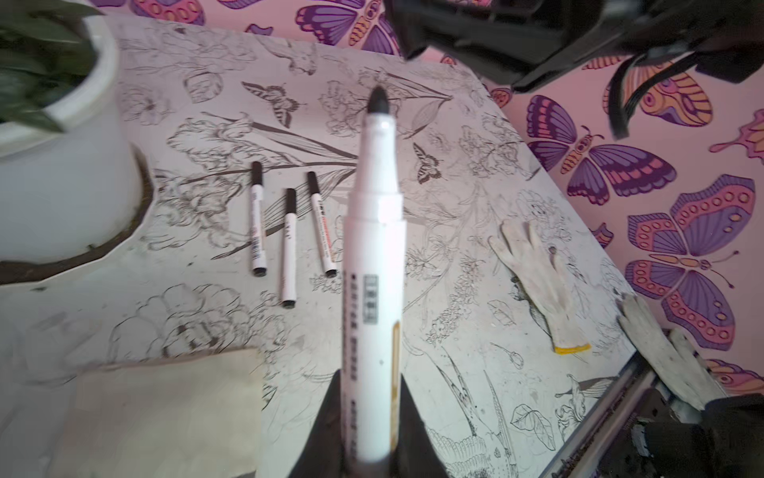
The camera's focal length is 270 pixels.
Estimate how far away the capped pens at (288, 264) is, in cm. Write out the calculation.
Actual size ≈ 13.7 cm
Edge pixels: (288, 308), (289, 188)
Size in pixels = √((289 − 288)² + (308 − 188)²) = 120 px
Distance from the camera = focal length × actual size / size in pixels = 270 × 13.7 / 120 = 30.8 cm
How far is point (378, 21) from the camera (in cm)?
55.3
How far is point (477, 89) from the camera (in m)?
0.706
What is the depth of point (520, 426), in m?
0.318
